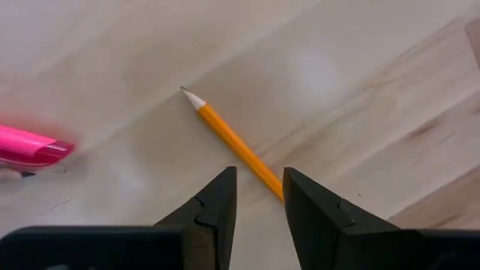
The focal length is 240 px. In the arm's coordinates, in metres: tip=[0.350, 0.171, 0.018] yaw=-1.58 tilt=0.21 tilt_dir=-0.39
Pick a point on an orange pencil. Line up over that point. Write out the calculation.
Orange pencil: pixel (234, 142)
Spot straight below the gripper: (256, 163)
Error right in the picture ≈ -0.012 m
Error up in the picture ≈ 0.012 m
Picture right, in the arm's axes = (cos(yaw), sin(yaw)) = (cos(-1.58), sin(-1.58)) = (-0.009, -1.000)
Picture up, in the arm's axes = (-sin(yaw), cos(yaw)) = (1.000, -0.009)
Move = error right × picture right + error up × picture up = -0.012 × (-0.009, -1.000) + 0.012 × (1.000, -0.009) = (0.012, 0.012) m
New position = tip + move = (0.350, 0.171) + (0.012, 0.012) = (0.362, 0.183) m
Length of the move = √(0.012² + 0.012²) = 0.017 m
Lined up before moving (within 0.02 m)? 0.017 < 0.02, so yes
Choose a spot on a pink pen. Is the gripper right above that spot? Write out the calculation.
Pink pen: pixel (30, 145)
Spot straight below the gripper: (256, 163)
Error right in the picture ≈ -0.112 m
Error up in the picture ≈ 0.014 m
Picture right, in the arm's axes = (cos(yaw), sin(yaw)) = (cos(-1.58), sin(-1.58)) = (-0.009, -1.000)
Picture up, in the arm's axes = (-sin(yaw), cos(yaw)) = (1.000, -0.009)
Move = error right × picture right + error up × picture up = -0.112 × (-0.009, -1.000) + 0.014 × (1.000, -0.009) = (0.015, 0.112) m
New position = tip + move = (0.350, 0.171) + (0.015, 0.112) = (0.365, 0.283) m
Length of the move = √(0.015² + 0.112²) = 0.113 m
Lined up (within 0.02 m)? 0.113 ≥ 0.02, so no
